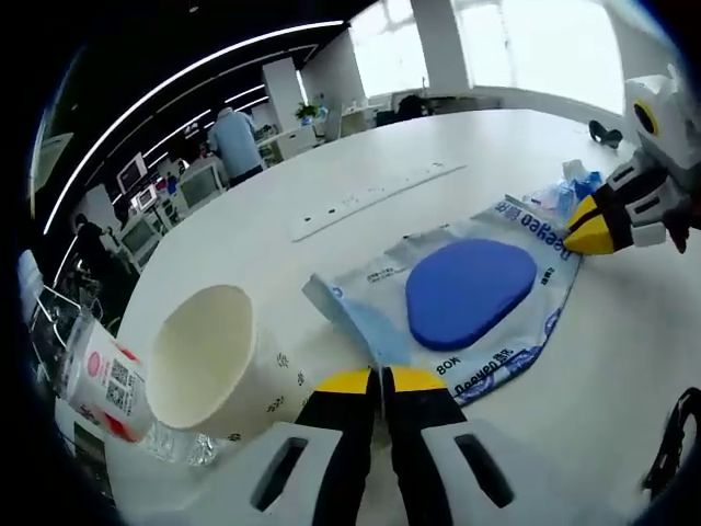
How much distance separates the camera from the white desk at (362, 159)? In cm, please. Round it. 46 centimeters
How much distance separates the camera from the paper cup at (214, 362)? In cm, please. Round it. 9 centimeters
How much distance separates the camera from the white power strip at (378, 195)? In cm, please. Round it. 30 centimeters
How much distance separates the camera from point (220, 199)? In cm, please. Round it. 58 centimeters
How much distance separates the camera from point (216, 307)? In cm, please. Round it. 9 centimeters
